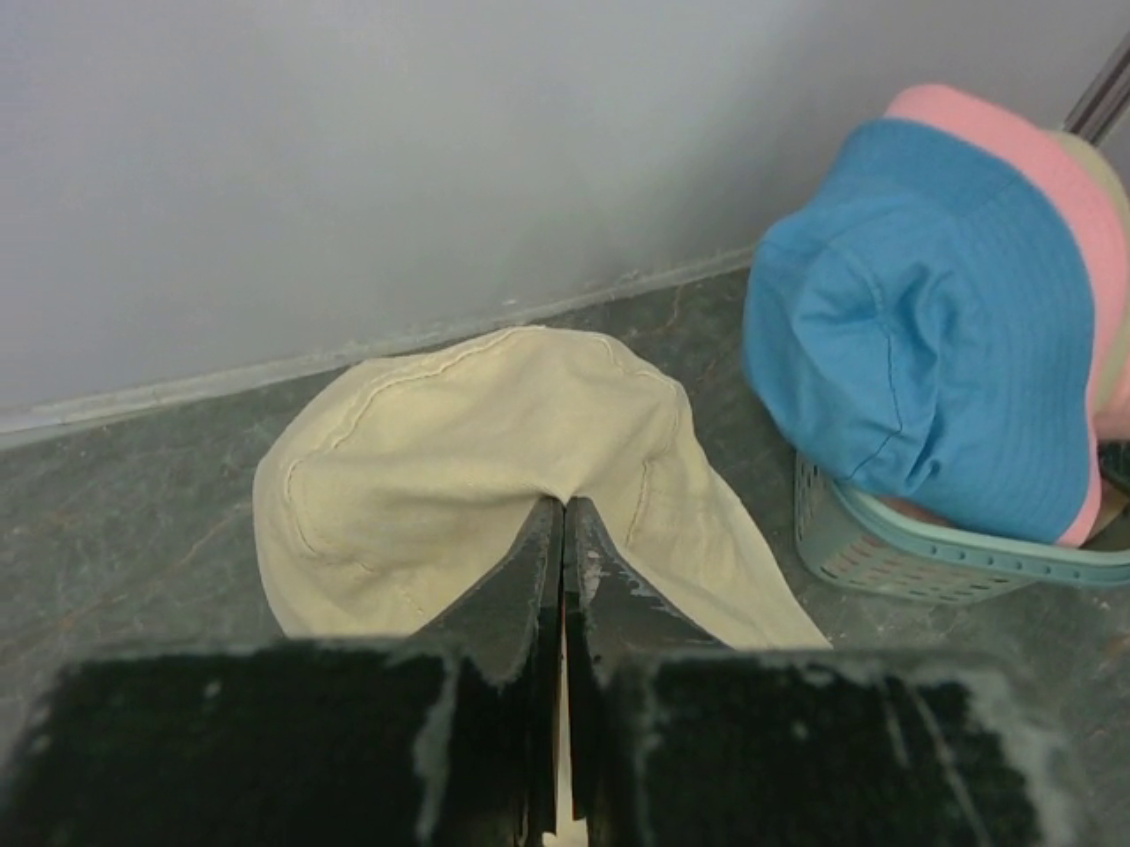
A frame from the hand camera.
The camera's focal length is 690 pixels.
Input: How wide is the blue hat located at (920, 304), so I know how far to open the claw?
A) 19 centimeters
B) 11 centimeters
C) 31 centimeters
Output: A) 19 centimeters
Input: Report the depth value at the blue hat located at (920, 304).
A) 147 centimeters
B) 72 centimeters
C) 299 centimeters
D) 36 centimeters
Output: D) 36 centimeters
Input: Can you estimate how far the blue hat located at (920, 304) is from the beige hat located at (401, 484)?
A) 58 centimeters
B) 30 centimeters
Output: B) 30 centimeters
